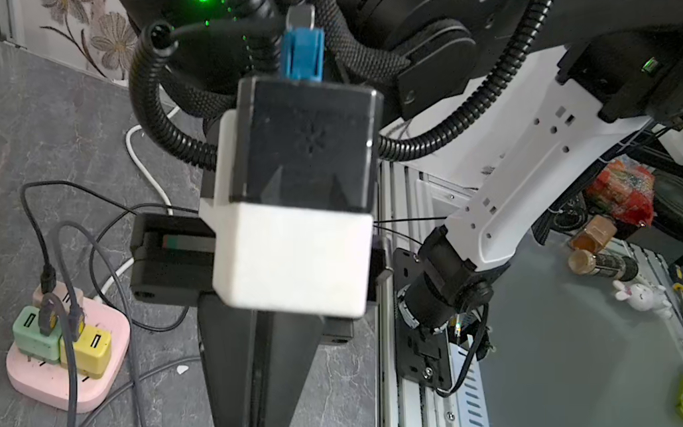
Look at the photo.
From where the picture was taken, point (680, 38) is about 34.8 centimetres away.
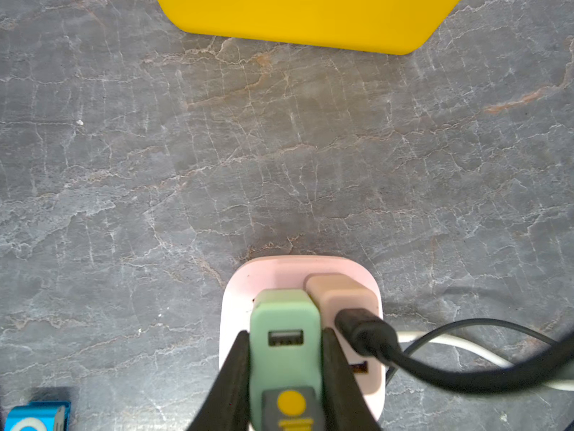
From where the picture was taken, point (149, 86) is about 17.9 centimetres away.
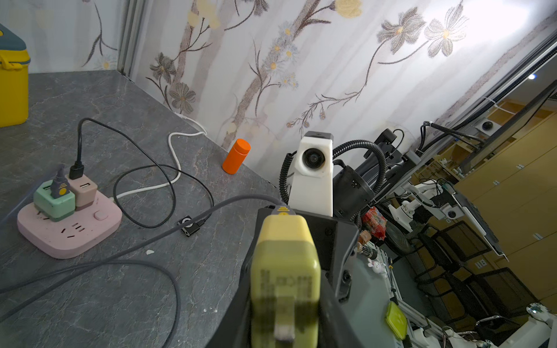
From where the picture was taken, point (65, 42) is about 53.7 centimetres away.
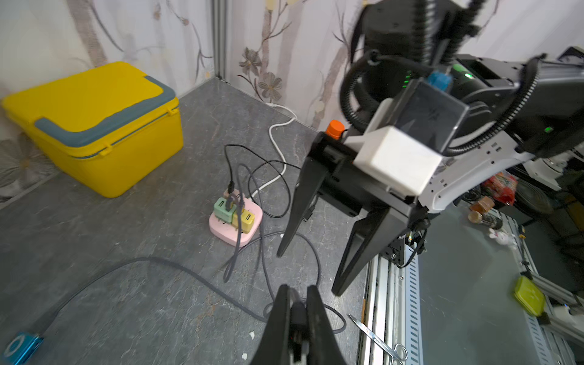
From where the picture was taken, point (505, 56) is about 54.2 centimetres away.
